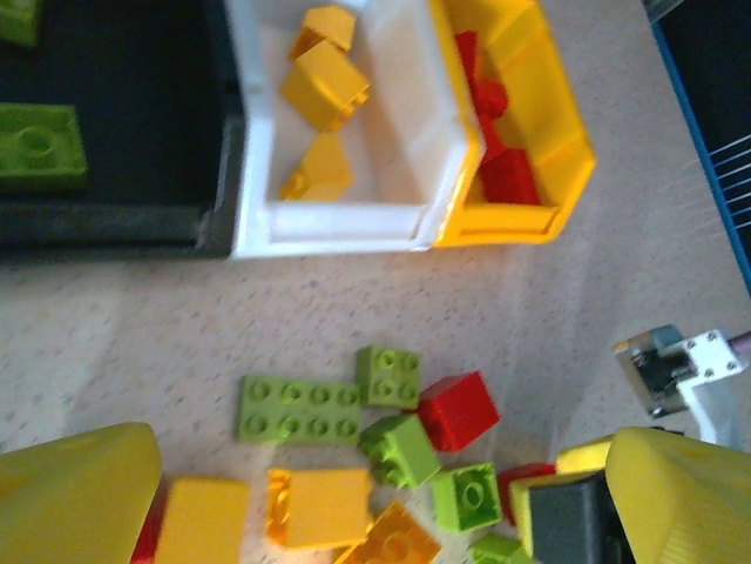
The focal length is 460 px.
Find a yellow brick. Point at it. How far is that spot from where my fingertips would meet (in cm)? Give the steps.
Where the fingertips would meet: at (381, 449), depth: about 9.3 cm
Yellow brick: at (319, 505), depth: about 20.1 cm
Forward = object depth - fingertip depth = 20.1 - 9.3 = 10.8 cm
Right of the fingertips: about -2.6 cm
Down from the fingertips: about 6.5 cm
Total distance = sqrt(forward^2 + right^2 + down^2) = sqrt(10.8^2 + (-2.6)^2 + 6.5^2) = 12.9 cm
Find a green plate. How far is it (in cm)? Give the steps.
Pixel: (299, 409)
Edge pixels: (238, 407), (360, 415)
Span in pixels = sqrt((360 - 238)^2 + (415 - 407)^2) = 122 px
Actual span: about 6.4 cm
Depth = focal length * actual span / span in pixels = 460 * 6.4 / 122 = 24.1 cm
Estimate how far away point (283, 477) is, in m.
0.210
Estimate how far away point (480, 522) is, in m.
0.251
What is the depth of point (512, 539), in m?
0.266
